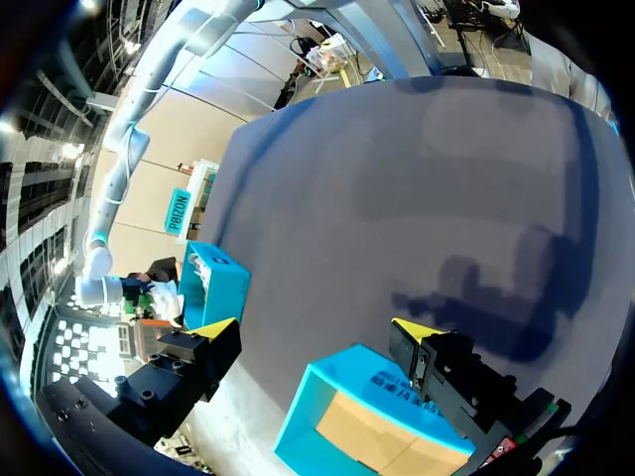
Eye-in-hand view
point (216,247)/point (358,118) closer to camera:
Point (358,118)
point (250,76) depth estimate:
181.3cm
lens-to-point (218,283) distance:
56.4cm
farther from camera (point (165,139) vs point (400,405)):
Point (165,139)
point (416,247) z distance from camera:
33.6cm
